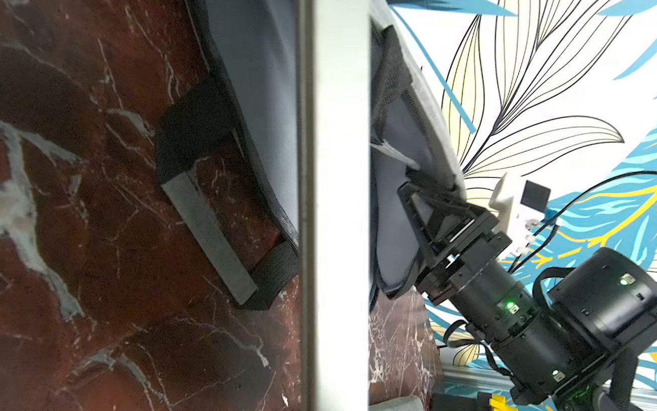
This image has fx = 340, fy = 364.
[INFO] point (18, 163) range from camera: 0.156 metres.
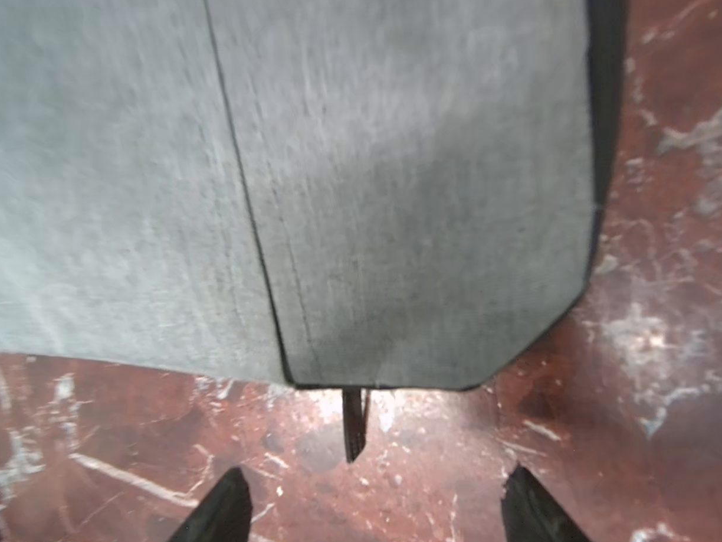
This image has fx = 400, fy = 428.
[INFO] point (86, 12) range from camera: 0.098 metres.
